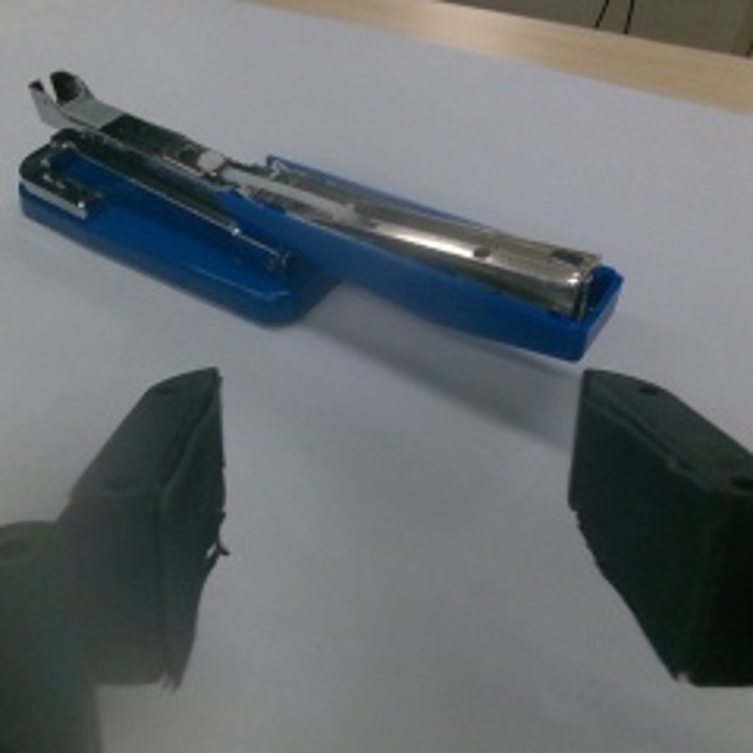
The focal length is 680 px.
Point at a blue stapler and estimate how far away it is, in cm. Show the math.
Location: (252, 233)
Opposite edges: (280, 322), (330, 176)
Apparent size = √((330 - 280)² + (322 - 176)²) = 154 px
Physical size ≈ 4.5 cm
Depth = focal length × physical size / apparent size = 680 × 4.5 / 154 = 19.9 cm
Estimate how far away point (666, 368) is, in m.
0.185
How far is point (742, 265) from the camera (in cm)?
21.1
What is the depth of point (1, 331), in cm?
21.3
